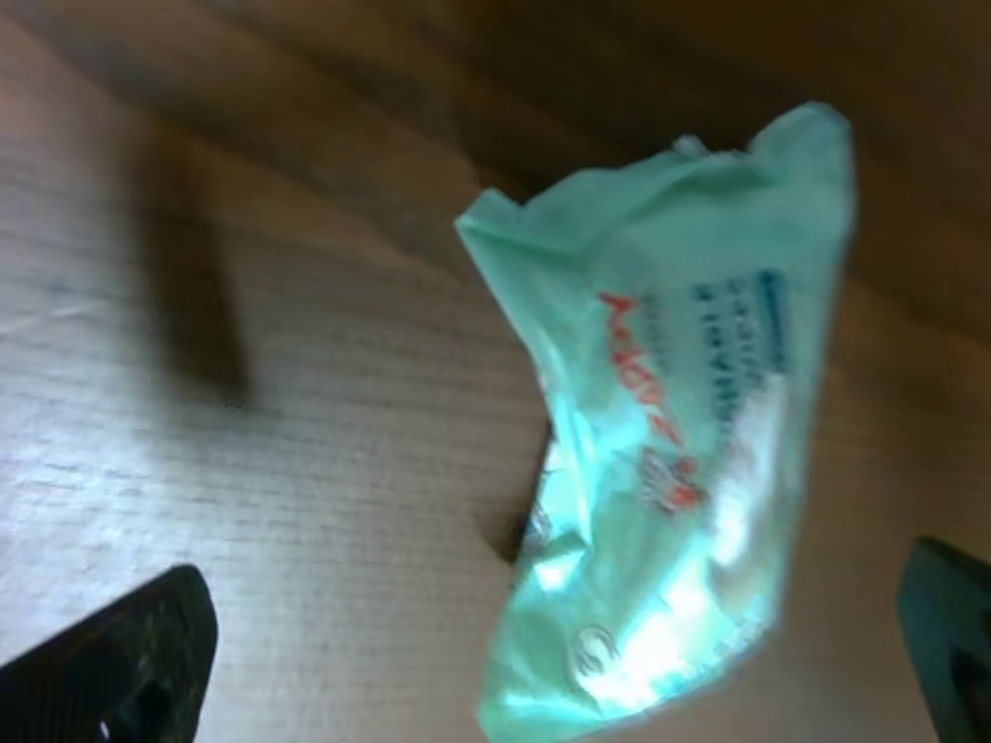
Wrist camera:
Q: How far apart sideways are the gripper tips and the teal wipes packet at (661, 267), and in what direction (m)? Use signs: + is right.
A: 0.019
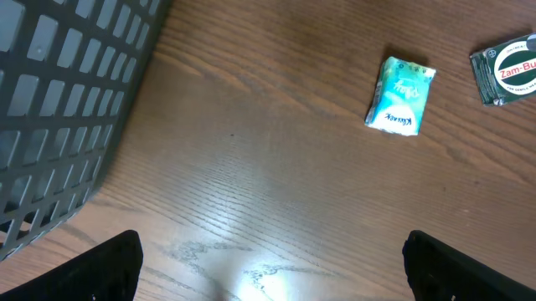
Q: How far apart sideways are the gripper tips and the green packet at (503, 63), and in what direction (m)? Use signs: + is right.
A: 0.247
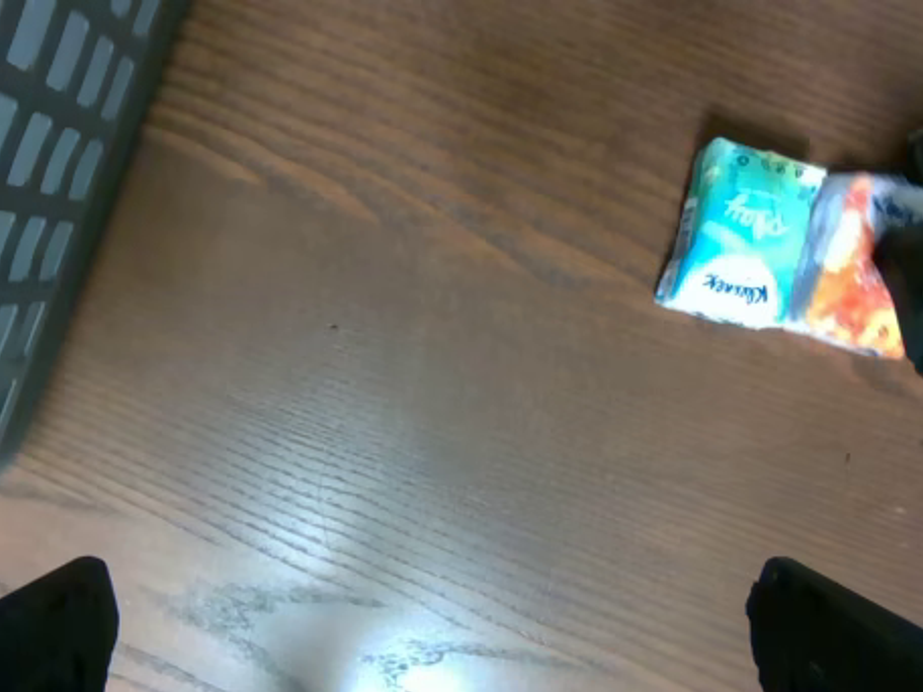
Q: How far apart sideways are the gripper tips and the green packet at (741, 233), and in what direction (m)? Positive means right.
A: 0.136
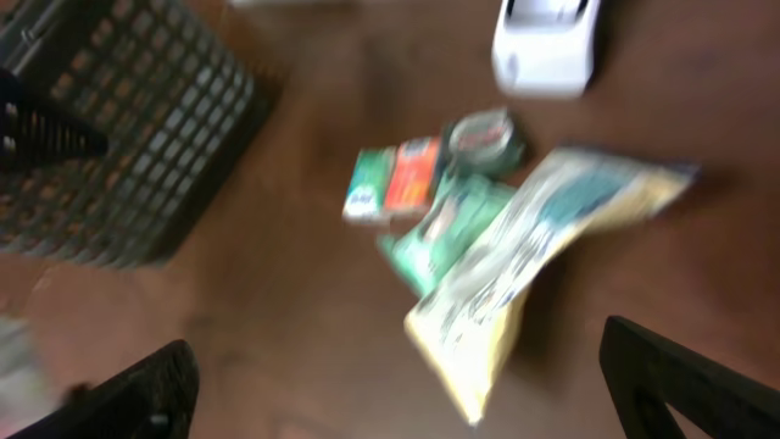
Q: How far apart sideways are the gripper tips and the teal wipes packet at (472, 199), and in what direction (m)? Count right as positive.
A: 0.075
